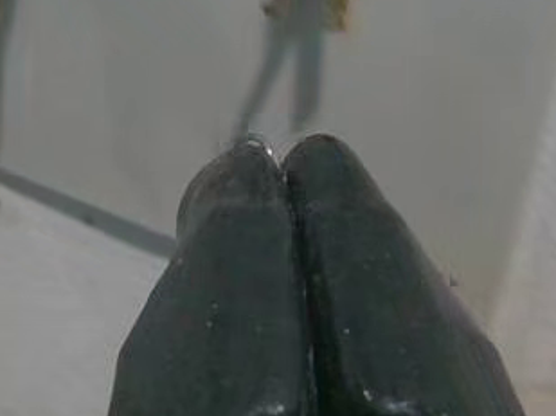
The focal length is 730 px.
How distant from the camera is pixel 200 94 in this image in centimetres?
22.7

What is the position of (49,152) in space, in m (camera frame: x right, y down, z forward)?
(-0.085, -0.021, 0.267)

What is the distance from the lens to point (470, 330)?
0.225ft

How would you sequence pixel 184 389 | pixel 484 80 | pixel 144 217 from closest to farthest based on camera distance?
pixel 184 389
pixel 484 80
pixel 144 217

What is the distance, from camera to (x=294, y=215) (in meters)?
0.08

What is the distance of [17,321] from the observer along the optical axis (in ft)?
1.02

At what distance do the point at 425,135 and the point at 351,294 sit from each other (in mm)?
138

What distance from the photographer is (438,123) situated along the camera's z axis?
0.644ft

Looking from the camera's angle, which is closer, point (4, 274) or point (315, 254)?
point (315, 254)

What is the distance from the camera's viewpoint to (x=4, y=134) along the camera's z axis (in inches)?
10.86

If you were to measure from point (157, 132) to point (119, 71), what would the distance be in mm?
24

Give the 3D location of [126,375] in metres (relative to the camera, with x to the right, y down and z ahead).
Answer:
(-0.013, 0.014, 0.064)

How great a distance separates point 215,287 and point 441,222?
14.8 cm

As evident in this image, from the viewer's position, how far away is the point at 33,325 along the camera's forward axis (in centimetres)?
30.6

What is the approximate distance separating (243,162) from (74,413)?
0.825 feet

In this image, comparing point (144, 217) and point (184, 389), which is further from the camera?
point (144, 217)

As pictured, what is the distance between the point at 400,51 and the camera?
0.19m

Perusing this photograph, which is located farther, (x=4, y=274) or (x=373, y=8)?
(x=4, y=274)

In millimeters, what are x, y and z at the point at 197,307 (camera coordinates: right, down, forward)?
(-7, 9, 65)

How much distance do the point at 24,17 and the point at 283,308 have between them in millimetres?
220

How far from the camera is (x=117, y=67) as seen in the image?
23.9cm

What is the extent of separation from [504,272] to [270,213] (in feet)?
0.47

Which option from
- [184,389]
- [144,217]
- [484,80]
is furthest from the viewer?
[144,217]
